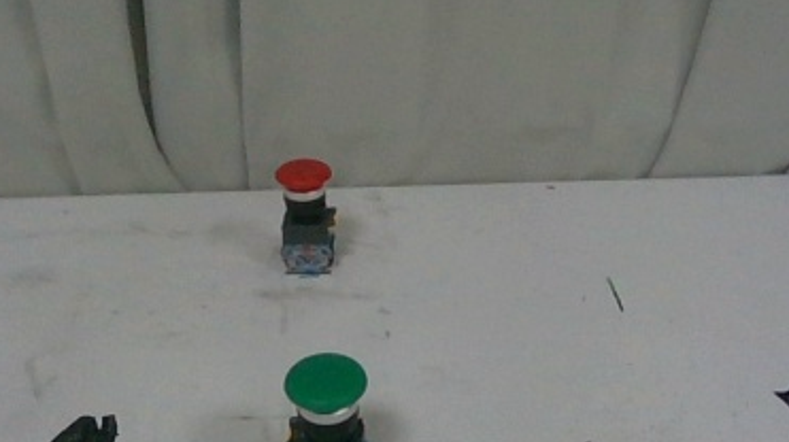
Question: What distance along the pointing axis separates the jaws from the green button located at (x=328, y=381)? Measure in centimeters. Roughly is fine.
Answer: It's 22 cm.

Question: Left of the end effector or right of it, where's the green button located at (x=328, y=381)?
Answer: Left.

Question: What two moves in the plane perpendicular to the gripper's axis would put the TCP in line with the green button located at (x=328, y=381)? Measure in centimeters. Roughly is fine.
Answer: Go 2 cm left and 18 cm down.

